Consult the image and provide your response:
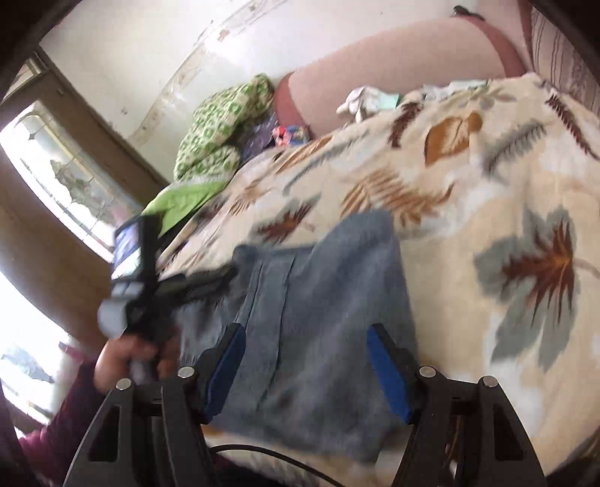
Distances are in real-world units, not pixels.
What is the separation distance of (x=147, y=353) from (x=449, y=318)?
257 millimetres

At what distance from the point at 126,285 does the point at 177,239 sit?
53.9 centimetres

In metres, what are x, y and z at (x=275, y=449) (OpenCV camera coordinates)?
(-0.028, 0.177, 0.167)

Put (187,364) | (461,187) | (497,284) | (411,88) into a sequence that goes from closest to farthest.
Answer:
1. (497,284)
2. (461,187)
3. (187,364)
4. (411,88)

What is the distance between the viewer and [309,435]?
0.450 feet

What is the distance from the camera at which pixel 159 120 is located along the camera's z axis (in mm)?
886

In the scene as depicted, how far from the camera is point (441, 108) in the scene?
0.320 meters

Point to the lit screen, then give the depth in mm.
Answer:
[126,247], 180 mm

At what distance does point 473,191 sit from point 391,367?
0.191 meters

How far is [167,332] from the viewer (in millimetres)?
190

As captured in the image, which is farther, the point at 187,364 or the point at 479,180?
the point at 187,364

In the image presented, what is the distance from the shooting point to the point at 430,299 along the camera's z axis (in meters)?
0.168

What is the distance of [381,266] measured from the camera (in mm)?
184

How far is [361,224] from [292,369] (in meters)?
0.147

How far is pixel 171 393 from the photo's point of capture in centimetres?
5.9

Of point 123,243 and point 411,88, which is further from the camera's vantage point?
point 411,88

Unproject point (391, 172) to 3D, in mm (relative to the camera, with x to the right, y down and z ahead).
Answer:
(128, -136, 302)

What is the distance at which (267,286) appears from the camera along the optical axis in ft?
0.841
